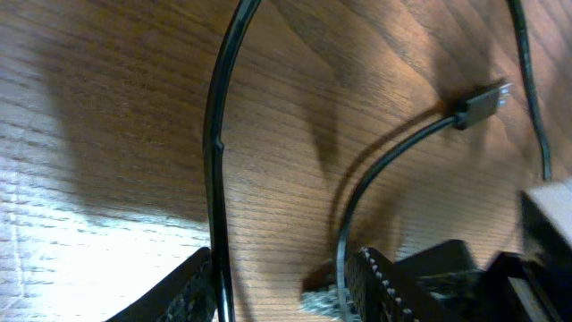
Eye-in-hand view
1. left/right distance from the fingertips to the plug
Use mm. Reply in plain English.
Approximately 95 millimetres right.
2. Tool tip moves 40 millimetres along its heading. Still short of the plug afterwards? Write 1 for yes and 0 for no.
1
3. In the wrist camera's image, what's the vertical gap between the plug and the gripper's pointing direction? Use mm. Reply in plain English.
Jog 33 millimetres up.
